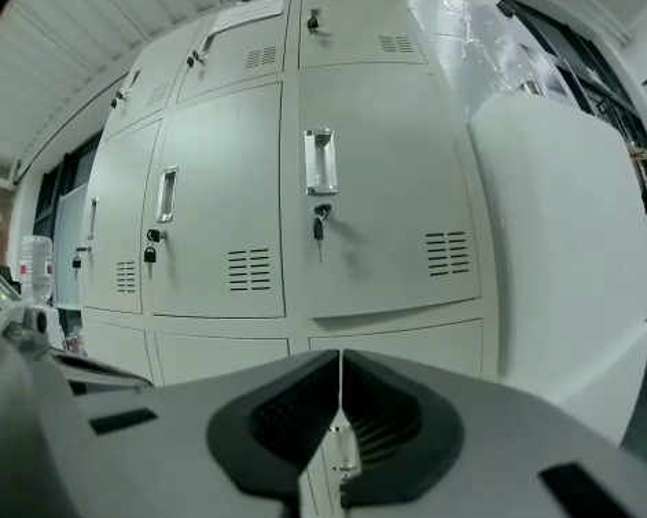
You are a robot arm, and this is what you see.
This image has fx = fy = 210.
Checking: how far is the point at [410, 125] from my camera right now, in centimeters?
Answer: Roughly 29 cm from the viewpoint.
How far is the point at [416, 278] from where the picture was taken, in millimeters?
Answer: I'd say 273 mm.
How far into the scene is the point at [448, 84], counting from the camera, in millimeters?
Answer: The depth is 273 mm.
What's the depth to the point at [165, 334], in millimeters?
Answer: About 317 mm from the camera.
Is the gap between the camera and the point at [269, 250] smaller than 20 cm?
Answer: No.
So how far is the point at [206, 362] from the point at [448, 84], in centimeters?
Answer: approx 65 cm
